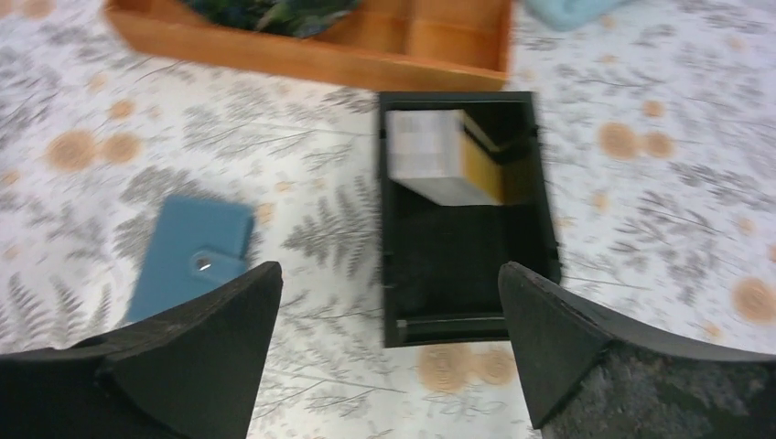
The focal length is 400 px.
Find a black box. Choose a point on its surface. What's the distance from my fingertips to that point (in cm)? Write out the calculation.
Where the fingertips would meet: pixel (389, 272), depth ≈ 14.9 cm
Black box: pixel (448, 244), depth ≈ 33.7 cm
Forward = object depth - fingertip depth = 33.7 - 14.9 = 18.8 cm
Right of the fingertips ≈ 4.9 cm
Down from the fingertips ≈ -0.1 cm
Straight-line distance = √(forward² + right² + down²) = √(18.8² + 4.9² + (-0.1)²) = 19.4 cm
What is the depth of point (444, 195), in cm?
31.4
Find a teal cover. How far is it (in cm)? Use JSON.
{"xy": [198, 247], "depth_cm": 30.6}
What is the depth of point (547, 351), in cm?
10.5
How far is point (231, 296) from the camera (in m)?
0.106
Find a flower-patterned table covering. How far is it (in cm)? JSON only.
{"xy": [130, 127], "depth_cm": 35.0}
